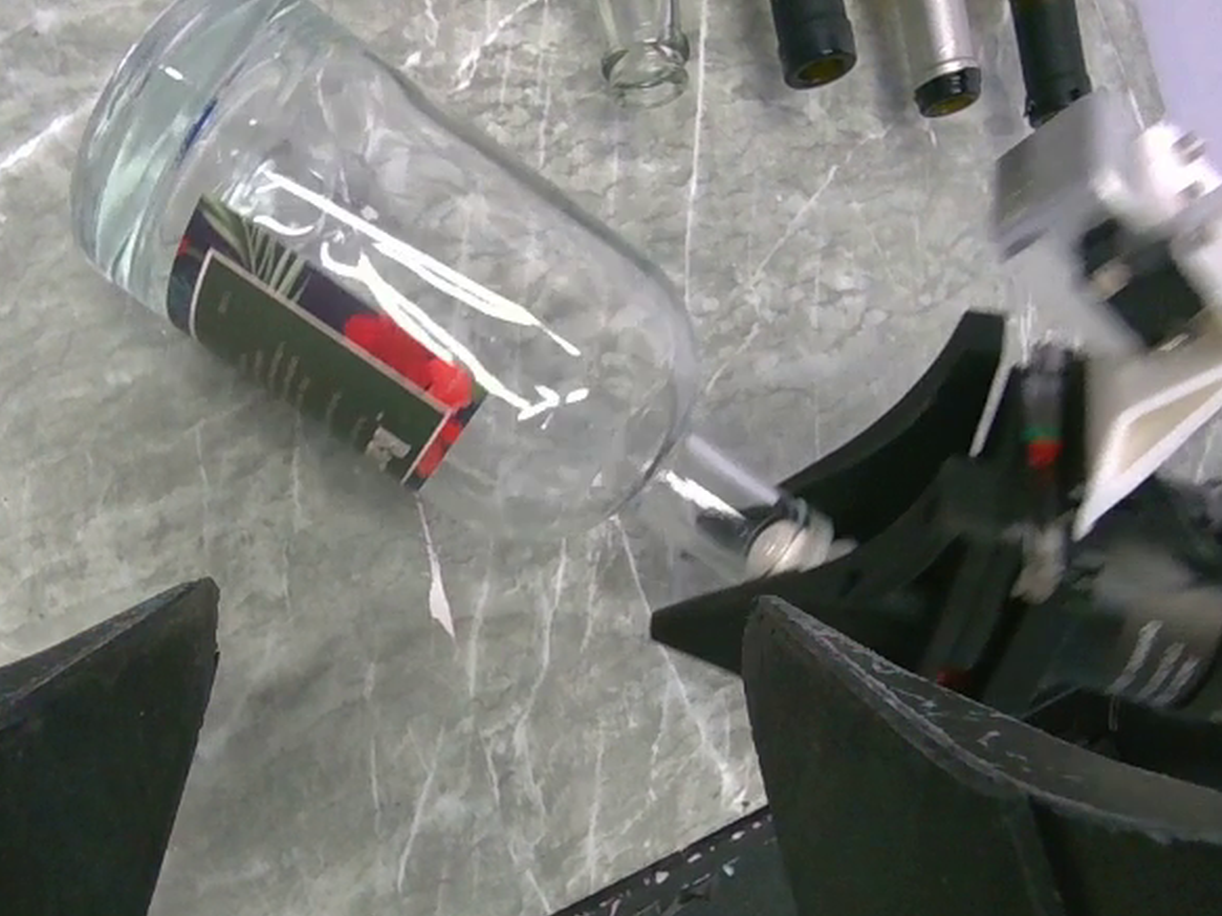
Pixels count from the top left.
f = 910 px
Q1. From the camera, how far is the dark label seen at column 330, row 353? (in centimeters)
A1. Approx. 21.5 cm.

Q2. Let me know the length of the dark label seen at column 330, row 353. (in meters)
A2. Approx. 0.077 m.

